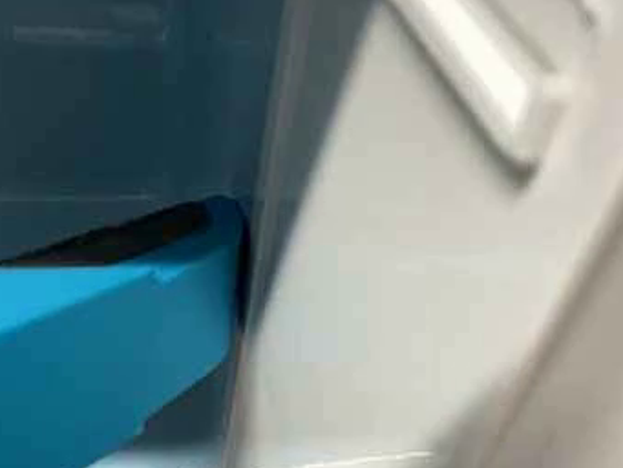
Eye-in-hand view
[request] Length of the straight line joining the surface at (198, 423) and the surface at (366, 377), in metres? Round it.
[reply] 0.12 m
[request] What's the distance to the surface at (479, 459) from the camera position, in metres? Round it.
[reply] 0.08 m
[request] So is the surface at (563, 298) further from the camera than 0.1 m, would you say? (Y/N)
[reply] N
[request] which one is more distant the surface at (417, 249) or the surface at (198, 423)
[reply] the surface at (198, 423)
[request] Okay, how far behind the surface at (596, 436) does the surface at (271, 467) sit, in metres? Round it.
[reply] 0.08 m
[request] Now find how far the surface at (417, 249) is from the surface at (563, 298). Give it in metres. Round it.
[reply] 0.03 m
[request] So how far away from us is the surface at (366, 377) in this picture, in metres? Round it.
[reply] 0.10 m
